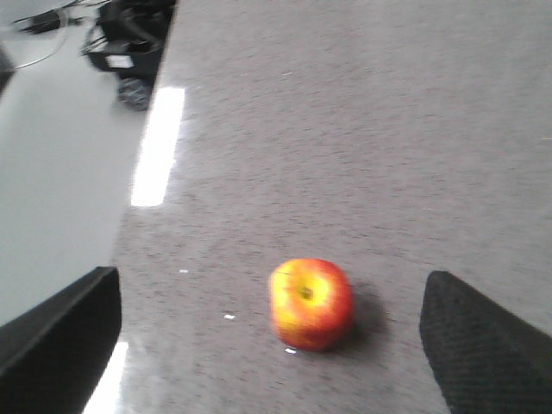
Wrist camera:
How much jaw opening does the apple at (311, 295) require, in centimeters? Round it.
6 cm

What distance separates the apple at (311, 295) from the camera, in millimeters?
330 mm

